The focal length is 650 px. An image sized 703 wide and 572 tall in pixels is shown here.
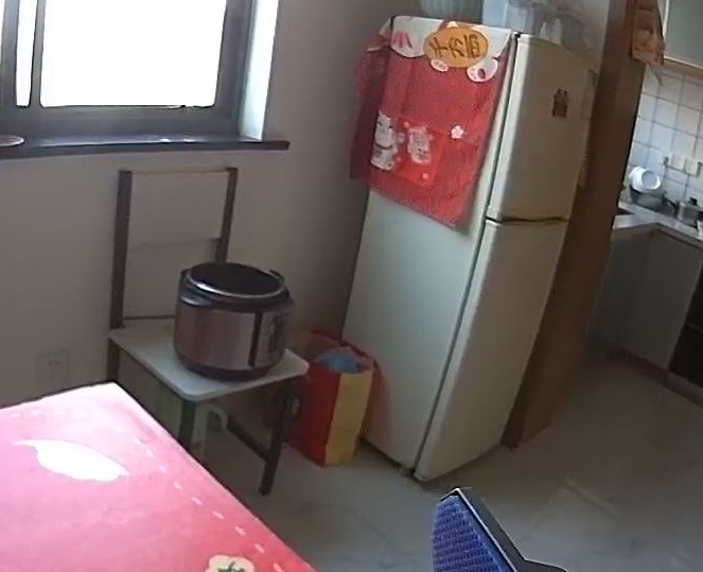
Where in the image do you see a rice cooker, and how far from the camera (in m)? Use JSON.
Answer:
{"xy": [227, 321], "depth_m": 1.435}

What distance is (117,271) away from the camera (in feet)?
5.23

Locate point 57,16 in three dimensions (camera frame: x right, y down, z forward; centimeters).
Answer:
(-67.6, -67.8, 139.0)

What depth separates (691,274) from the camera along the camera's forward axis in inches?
120.28

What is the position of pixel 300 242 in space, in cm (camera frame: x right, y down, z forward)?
(-15.9, -13.6, 206.2)

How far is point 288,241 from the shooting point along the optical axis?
202.7 centimetres

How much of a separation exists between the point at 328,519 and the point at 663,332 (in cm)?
229.8

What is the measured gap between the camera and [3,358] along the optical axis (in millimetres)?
1420

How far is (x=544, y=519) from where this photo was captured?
1.96 m

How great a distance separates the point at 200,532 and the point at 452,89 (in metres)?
1.45

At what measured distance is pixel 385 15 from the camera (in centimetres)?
201.0

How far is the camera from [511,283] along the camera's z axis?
1899 mm

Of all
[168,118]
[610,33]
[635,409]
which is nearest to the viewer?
[168,118]

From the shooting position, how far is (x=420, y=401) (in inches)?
77.18

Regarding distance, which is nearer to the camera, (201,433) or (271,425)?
(201,433)

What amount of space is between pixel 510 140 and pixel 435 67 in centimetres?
31.9

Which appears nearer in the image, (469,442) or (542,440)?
(469,442)

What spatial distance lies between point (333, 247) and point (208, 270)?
682 mm

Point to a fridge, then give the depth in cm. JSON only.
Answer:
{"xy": [467, 267], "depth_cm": 180.6}
